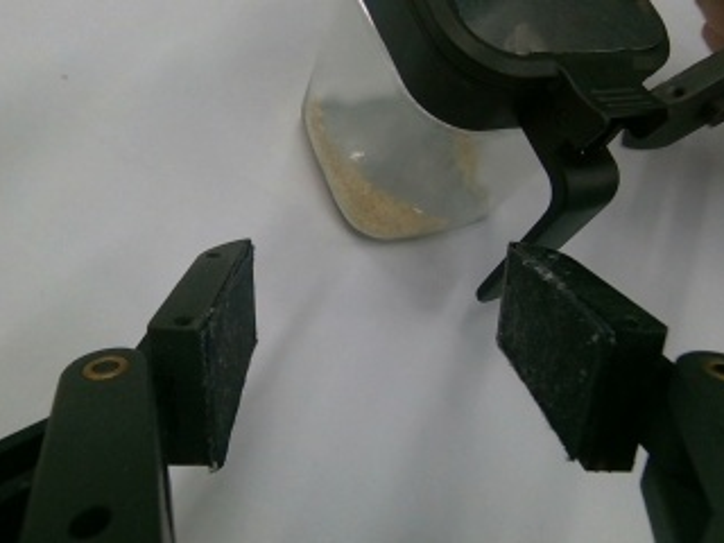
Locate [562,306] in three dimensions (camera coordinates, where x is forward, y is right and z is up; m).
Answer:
(0.084, 0.033, -0.006)

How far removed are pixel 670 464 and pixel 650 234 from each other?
0.647 feet

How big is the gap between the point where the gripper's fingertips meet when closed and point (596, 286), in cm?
4.5

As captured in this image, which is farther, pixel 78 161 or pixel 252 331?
pixel 78 161

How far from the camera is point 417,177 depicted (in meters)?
0.180

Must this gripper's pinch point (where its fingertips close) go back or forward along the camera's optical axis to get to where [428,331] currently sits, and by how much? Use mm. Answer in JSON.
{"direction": "forward", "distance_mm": 66}

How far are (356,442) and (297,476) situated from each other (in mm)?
21

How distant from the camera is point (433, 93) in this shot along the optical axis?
12.1 centimetres

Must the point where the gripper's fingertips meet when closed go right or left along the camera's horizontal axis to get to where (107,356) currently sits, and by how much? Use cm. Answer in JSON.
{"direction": "left", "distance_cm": 4.0}

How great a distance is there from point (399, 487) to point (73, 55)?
0.192 metres

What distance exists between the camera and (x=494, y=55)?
113 mm

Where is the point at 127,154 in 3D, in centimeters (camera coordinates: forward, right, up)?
(16.7, -8.3, 4.1)

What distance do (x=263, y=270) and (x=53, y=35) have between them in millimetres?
122

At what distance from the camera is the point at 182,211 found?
0.543 ft

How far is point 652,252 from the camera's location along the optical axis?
233 mm

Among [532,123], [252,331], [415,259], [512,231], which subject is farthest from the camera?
[512,231]

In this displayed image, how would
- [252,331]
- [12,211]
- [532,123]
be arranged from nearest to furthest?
[252,331]
[532,123]
[12,211]

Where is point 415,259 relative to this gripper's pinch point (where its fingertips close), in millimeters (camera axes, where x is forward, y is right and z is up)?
(77, 17, 7)

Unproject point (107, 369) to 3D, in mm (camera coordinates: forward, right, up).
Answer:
(68, -36, -14)

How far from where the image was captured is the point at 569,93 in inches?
4.55

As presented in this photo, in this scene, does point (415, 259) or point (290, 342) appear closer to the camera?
point (290, 342)

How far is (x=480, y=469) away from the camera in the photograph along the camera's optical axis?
163 mm

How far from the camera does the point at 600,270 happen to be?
21.8 cm

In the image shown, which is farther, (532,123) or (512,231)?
(512,231)

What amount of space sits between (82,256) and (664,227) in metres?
0.251

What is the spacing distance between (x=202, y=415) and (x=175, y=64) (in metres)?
0.165

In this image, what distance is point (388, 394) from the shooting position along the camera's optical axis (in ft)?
0.535
